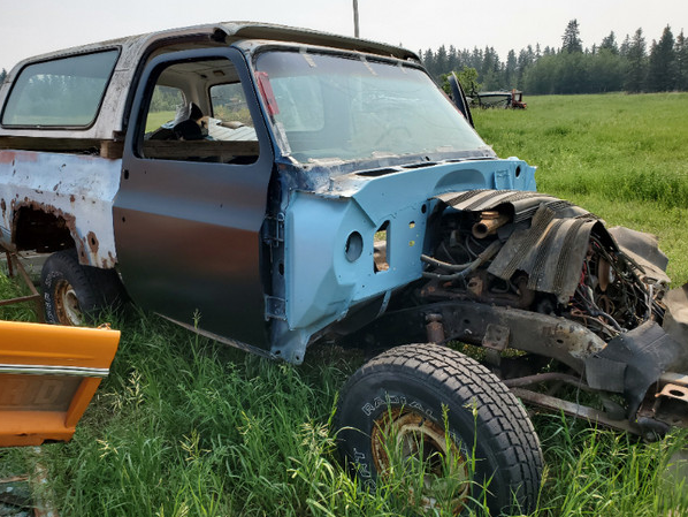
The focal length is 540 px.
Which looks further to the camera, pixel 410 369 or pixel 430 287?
pixel 430 287

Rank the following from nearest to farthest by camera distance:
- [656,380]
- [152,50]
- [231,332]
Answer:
1. [656,380]
2. [231,332]
3. [152,50]

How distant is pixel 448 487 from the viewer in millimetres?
1978

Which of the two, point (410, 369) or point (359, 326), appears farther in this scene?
point (359, 326)

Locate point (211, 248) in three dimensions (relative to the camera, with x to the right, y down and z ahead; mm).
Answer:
(-662, -52, 2700)

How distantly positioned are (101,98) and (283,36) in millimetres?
1311

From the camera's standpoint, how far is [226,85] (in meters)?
4.45

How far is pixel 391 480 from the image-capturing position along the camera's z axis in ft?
6.83

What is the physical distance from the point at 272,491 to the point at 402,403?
0.69 metres

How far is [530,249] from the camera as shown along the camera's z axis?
249 centimetres

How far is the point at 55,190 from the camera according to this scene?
11.8 ft

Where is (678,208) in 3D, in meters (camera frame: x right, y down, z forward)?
(4.63, -0.69, 7.52)

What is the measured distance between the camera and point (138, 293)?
3291mm

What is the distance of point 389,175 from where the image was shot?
2.51 m

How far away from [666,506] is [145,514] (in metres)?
2.00

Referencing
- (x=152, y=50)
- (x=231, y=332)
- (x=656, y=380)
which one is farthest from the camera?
(x=152, y=50)

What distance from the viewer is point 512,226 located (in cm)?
266

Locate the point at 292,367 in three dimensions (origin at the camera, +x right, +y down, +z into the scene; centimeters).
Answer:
(-29, 61, 304)

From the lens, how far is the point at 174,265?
9.68 feet

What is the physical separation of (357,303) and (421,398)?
0.59m

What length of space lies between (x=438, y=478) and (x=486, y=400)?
38 cm

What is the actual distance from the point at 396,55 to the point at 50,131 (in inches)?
100

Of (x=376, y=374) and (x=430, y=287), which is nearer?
(x=376, y=374)
